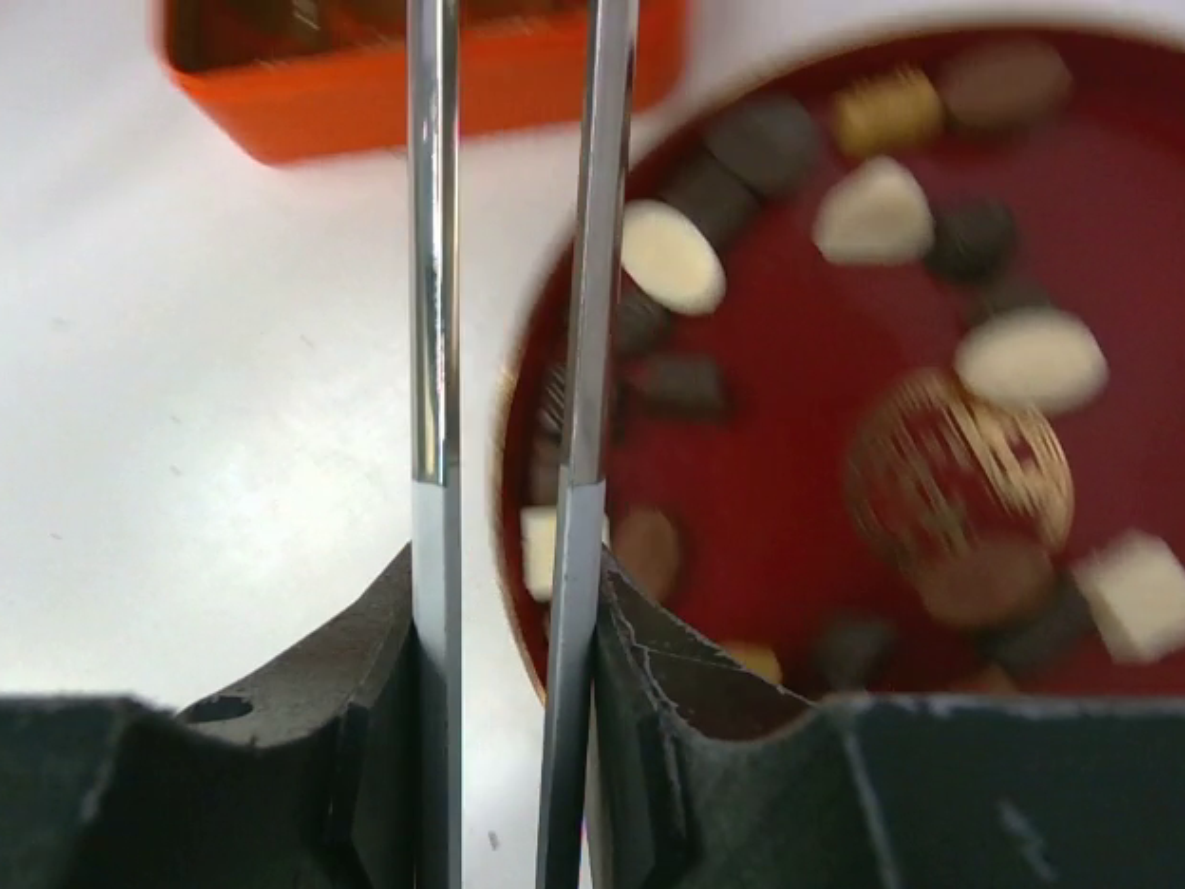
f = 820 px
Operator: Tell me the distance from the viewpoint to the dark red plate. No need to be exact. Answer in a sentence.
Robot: The estimated depth of the dark red plate from the camera is 27 centimeters.
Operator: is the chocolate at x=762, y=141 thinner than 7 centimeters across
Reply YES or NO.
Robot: YES.
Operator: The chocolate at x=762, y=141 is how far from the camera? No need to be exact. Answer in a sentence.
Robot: Looking through the camera, the chocolate at x=762, y=141 is about 28 centimeters away.
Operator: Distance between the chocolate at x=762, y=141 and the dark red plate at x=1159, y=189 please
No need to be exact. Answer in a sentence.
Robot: The estimated distance from the dark red plate at x=1159, y=189 to the chocolate at x=762, y=141 is 13 centimeters.
